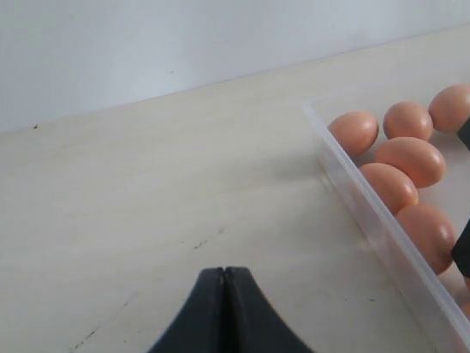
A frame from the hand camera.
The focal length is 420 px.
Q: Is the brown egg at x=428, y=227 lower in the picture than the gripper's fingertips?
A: no
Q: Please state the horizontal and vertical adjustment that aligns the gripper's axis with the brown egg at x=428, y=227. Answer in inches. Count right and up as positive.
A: [5.4, -2.1]
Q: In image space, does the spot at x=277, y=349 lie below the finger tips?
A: yes
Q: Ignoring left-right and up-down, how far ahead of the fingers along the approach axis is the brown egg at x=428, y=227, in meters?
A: 0.154
